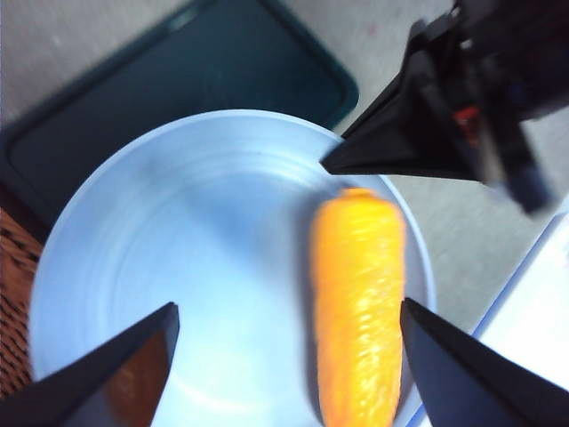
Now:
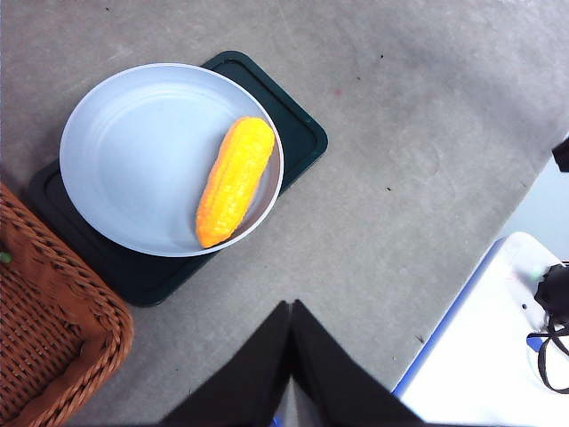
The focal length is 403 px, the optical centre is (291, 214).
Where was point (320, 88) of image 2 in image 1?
[348, 27]
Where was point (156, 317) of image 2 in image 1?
hidden
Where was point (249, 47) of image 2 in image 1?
out of view
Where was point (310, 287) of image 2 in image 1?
hidden
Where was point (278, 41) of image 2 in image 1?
out of view
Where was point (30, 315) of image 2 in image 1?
out of view
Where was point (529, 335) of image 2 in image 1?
out of view
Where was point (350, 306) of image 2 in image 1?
hidden
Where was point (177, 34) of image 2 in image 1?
out of view
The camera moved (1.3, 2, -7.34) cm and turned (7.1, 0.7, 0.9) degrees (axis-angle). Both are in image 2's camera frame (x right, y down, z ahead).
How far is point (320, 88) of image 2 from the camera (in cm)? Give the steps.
Match in image 1: (348, 27)
Lens distortion: small
With the camera's turn undone = (348, 27) rotated by (-7.1, -0.7, -0.9) degrees = (338, 84)
Parallax in x = 338 - 320 = 18 px
Pixels from centre = 338 - 291 = 47 px
Depth = (focal length * move right - pixels from centre * move ahead) / parallax = (403 * 1.3 - 47 * (-7.34)) / 18 = (523.9 - (-344.98)) / 18 = 868.88 / 18 = 48.3 cm
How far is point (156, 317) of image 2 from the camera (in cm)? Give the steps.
Match in image 1: hidden, so can't triangulate
Depth by eye: about 35.6 cm
